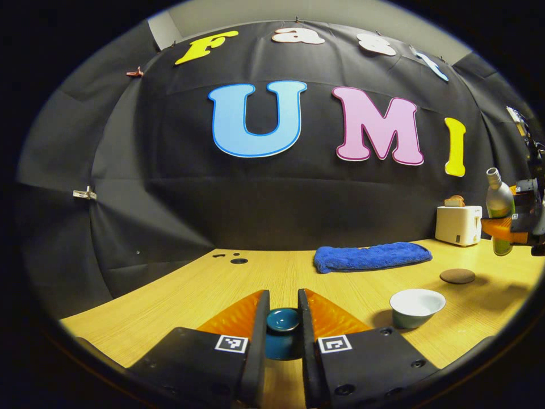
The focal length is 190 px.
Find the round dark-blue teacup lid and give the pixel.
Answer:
(284, 320)

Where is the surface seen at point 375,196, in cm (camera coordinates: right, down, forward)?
(34.6, -3.4, 54.3)

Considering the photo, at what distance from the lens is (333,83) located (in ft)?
1.611

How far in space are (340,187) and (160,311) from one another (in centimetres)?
58.7

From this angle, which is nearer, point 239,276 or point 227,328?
point 227,328

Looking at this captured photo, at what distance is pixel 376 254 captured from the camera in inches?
17.57

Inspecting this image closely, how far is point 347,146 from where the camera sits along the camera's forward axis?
523mm

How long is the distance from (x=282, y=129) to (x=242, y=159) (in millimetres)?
164

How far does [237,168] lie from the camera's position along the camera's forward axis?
55.4cm

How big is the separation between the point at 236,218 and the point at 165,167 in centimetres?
33.1

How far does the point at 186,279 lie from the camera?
353 millimetres

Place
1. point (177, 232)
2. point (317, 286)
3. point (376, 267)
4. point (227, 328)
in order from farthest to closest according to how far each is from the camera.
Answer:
point (177, 232) → point (376, 267) → point (317, 286) → point (227, 328)

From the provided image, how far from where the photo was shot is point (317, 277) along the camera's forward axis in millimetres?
385

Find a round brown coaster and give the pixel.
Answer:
[457, 276]

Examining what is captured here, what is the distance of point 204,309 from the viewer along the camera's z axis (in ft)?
0.769

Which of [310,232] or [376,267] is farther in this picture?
[310,232]

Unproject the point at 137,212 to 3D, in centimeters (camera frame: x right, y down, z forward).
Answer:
(-48.3, 2.6, 51.7)

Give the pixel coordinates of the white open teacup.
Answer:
(417, 307)

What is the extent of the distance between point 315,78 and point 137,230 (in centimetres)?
87.9

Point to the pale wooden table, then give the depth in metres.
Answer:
(159, 307), 0.214 metres

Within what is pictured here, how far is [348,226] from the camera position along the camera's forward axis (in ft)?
1.857
